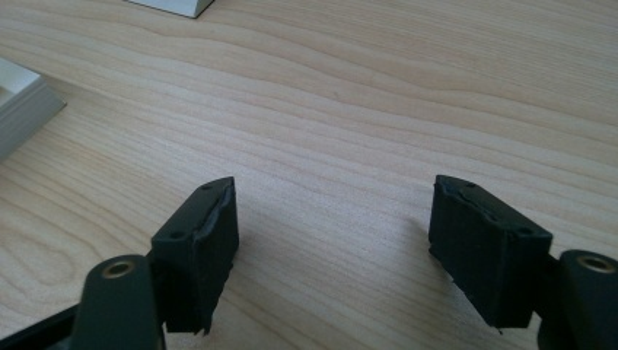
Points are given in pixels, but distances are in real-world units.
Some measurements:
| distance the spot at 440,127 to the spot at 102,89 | 150mm |
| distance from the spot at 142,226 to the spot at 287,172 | 54mm |
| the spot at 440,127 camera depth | 132mm |
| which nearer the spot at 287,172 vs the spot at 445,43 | the spot at 287,172 |
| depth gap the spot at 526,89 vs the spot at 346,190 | 26mm |
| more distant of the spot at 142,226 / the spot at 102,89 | the spot at 102,89 |
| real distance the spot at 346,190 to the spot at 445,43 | 100mm |
